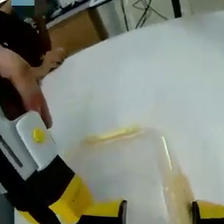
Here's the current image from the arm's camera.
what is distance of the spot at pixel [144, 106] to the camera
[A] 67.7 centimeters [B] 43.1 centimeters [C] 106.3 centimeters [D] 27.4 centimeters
D
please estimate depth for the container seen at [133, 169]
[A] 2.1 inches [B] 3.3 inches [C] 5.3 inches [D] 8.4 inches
D
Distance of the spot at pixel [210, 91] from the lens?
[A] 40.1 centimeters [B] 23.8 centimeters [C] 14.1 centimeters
B
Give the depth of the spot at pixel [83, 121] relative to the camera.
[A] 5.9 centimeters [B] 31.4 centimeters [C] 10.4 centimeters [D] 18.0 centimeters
B
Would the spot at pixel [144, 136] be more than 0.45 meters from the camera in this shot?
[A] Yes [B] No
B
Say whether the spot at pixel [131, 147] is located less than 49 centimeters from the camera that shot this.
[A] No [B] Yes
B
